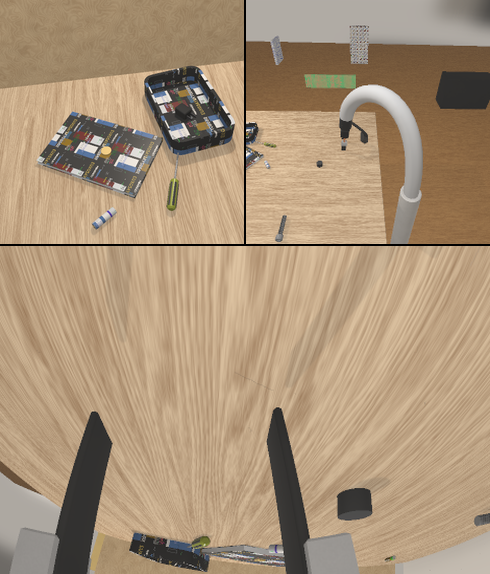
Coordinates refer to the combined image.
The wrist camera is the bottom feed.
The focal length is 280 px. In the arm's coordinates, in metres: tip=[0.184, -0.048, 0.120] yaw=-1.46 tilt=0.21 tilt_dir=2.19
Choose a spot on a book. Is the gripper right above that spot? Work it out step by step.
Book: at (249, 550)
Where the gripper would land: (195, 389)
Error right in the picture ≈ 0.066 m
Error up in the picture ≈ -0.407 m
Picture right, in the arm's axes = (cos(yaw), sin(yaw)) = (cos(-1.46), sin(-1.46)) = (0.111, -0.994)
Picture up, in the arm's axes = (-sin(yaw), cos(yaw)) = (0.994, 0.111)
Move = error right * picture right + error up * picture up = 0.066 * (0.111, -0.994) + (-0.407) * (0.994, 0.111) = (-0.397, -0.111) m
New position = tip + move = (0.184, -0.048) + (-0.397, -0.111) = (-0.213, -0.159) m
Distance to move = sqrt((-0.397)^2 + (-0.111)^2) = 0.412 m
Lined up (within 0.02 m)? 0.412 >= 0.02, so no
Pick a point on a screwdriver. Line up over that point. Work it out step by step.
Screwdriver: at (200, 542)
Where the gripper would land: (195, 389)
Error right in the picture ≈ -0.016 m
Error up in the picture ≈ -0.358 m
Picture right, in the arm's axes = (cos(yaw), sin(yaw)) = (cos(-1.46), sin(-1.46)) = (0.111, -0.994)
Picture up, in the arm's axes = (-sin(yaw), cos(yaw)) = (0.994, 0.111)
Move = error right * picture right + error up * picture up = -0.016 * (0.111, -0.994) + (-0.358) * (0.994, 0.111) = (-0.358, -0.024) m
New position = tip + move = (0.184, -0.048) + (-0.358, -0.024) = (-0.174, -0.072) m
Distance to move = sqrt((-0.358)^2 + (-0.024)^2) = 0.359 m
Lined up before the move (within 0.02 m)? 0.359 >= 0.02, so no
